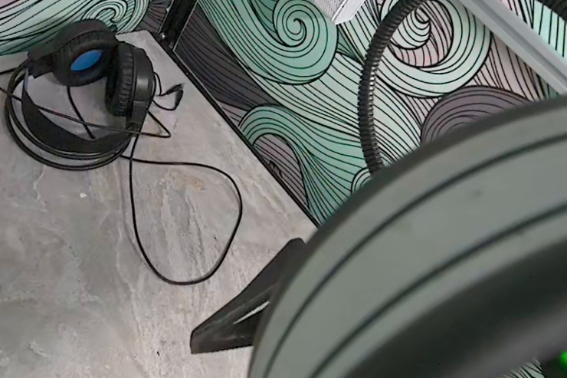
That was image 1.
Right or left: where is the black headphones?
Left
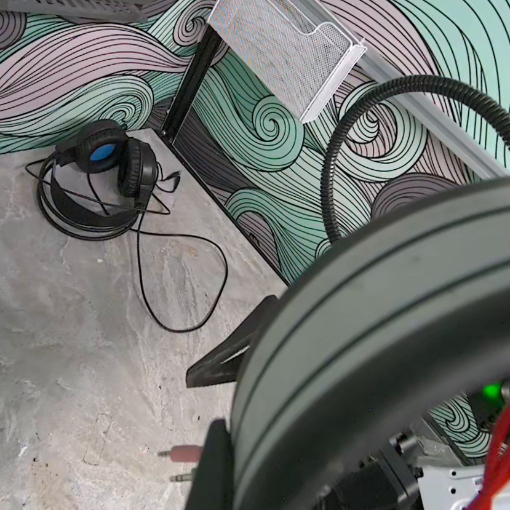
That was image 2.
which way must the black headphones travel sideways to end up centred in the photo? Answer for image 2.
Right
